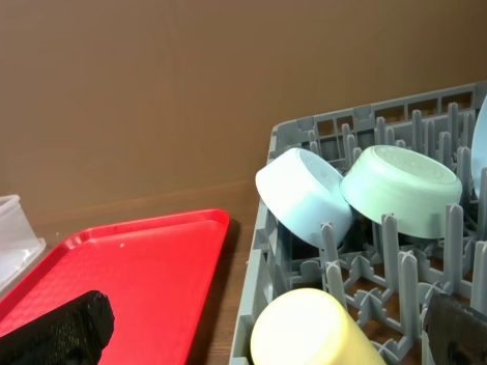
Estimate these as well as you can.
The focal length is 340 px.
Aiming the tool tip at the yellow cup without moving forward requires 2.2 cm to the right and 7.2 cm down.
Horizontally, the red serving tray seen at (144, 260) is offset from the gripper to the left.
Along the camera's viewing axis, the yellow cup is 17.2 cm out.
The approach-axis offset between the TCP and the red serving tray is 31.3 cm.
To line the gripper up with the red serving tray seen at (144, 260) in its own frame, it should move 17.5 cm to the left and 22.0 cm down.
